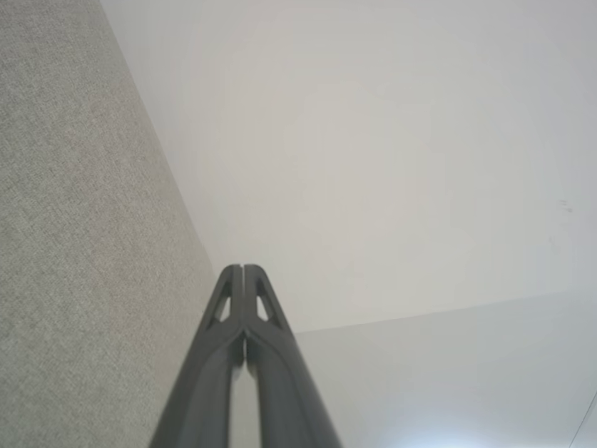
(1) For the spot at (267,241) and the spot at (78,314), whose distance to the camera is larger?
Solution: the spot at (267,241)
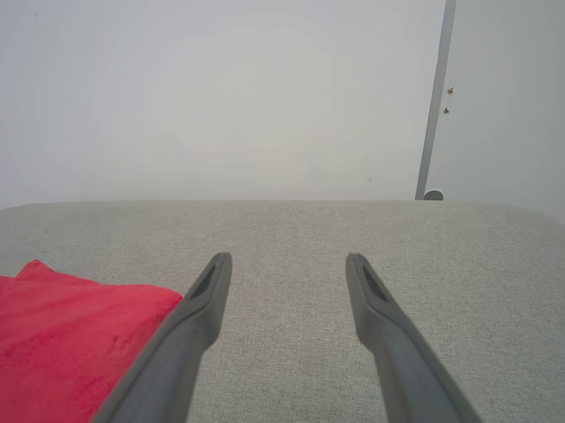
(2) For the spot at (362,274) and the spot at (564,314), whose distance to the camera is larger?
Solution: the spot at (564,314)
